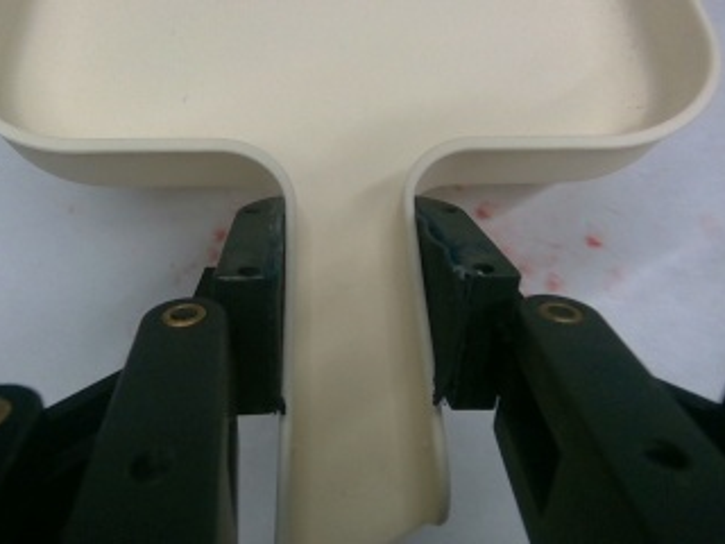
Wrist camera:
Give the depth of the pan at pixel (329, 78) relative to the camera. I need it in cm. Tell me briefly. Around 12.4 centimetres.
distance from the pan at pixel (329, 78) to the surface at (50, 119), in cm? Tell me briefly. About 6.8 centimetres apart.
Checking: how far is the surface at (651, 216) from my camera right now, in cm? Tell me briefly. Roughly 15.1 centimetres.
